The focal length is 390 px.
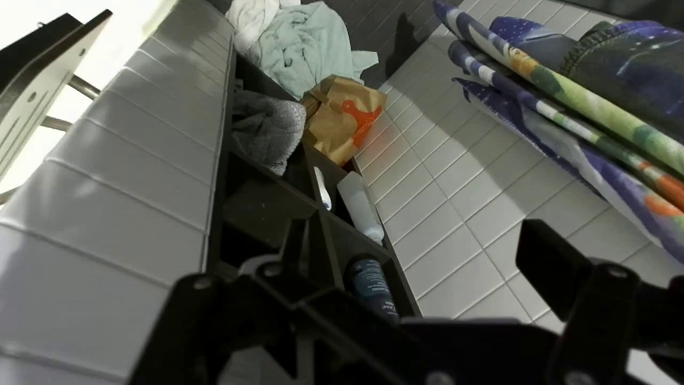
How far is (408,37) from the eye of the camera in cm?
119.6

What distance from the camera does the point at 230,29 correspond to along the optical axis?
0.999m

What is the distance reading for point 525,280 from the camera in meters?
0.610

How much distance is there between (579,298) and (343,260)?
0.686 meters

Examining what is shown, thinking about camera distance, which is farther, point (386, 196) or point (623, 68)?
point (386, 196)

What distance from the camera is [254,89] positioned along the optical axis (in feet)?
3.397

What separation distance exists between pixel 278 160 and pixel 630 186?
23.53 inches

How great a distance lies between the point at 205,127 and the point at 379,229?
44.4 centimetres

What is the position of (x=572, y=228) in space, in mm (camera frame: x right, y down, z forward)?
(350, 54, 597)

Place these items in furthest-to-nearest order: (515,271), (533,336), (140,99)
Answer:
(515,271), (140,99), (533,336)

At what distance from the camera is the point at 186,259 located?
327 millimetres

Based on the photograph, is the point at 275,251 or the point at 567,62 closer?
the point at 567,62

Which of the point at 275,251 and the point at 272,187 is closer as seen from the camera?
the point at 272,187

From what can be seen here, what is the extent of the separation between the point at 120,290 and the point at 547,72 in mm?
585

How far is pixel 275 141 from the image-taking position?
786 mm

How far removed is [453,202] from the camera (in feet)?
2.606

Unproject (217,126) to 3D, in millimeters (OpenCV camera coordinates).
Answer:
(-173, -91, 541)

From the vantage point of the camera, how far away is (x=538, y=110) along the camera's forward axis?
0.589 m

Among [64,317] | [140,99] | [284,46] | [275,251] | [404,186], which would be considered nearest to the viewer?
[64,317]

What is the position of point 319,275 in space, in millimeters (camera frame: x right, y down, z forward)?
(-34, 126, 591)

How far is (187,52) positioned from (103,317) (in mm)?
539

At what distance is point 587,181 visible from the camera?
52.3cm

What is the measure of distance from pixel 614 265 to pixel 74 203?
32.4 cm
